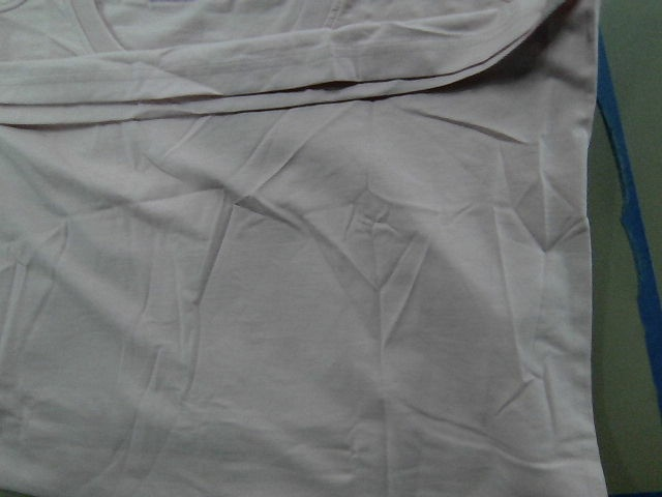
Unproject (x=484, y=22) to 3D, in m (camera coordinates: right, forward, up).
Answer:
(0.081, 0.253, 0.119)

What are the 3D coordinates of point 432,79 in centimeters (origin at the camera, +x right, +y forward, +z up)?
(5.5, 26.0, 9.1)

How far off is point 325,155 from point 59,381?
0.229 m

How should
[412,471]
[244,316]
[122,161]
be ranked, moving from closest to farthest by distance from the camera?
1. [412,471]
2. [244,316]
3. [122,161]

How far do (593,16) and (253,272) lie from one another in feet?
0.740

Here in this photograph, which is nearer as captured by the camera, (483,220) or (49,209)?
(483,220)

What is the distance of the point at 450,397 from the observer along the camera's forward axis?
0.842 feet

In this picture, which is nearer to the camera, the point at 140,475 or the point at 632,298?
the point at 632,298

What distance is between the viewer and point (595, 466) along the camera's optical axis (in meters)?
0.238

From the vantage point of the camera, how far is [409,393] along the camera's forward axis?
0.262 metres

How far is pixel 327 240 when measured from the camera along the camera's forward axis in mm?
274

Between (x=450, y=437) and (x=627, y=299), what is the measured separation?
0.114 meters

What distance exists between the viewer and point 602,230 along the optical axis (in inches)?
9.42

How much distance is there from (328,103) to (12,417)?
295mm

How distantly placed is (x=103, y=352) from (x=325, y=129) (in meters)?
0.199

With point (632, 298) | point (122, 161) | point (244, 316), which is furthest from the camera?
point (122, 161)

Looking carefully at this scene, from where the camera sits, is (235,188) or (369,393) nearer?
(369,393)

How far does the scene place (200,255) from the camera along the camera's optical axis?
11.50 inches

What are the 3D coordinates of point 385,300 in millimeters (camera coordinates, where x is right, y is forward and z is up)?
(29, 265, -30)

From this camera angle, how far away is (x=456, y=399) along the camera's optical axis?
10.07 inches

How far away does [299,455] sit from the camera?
277 millimetres

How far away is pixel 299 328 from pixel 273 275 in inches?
1.35

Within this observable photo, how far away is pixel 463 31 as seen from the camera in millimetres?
256
